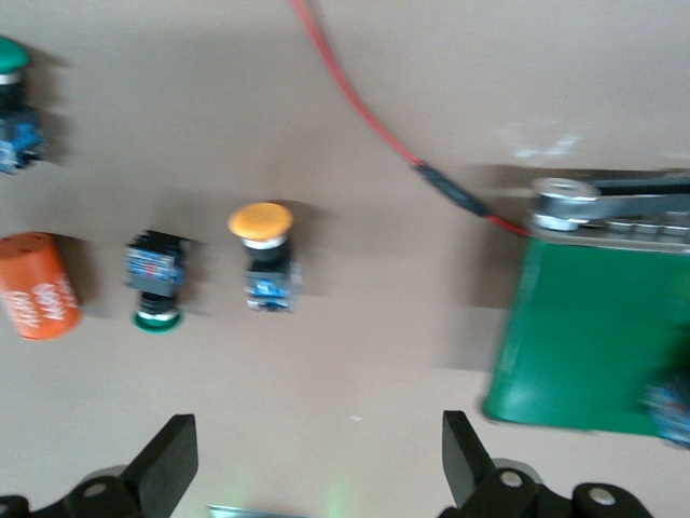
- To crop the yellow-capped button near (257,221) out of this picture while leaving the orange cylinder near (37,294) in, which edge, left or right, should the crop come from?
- right
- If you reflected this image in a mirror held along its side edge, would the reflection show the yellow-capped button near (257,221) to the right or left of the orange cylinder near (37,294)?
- left
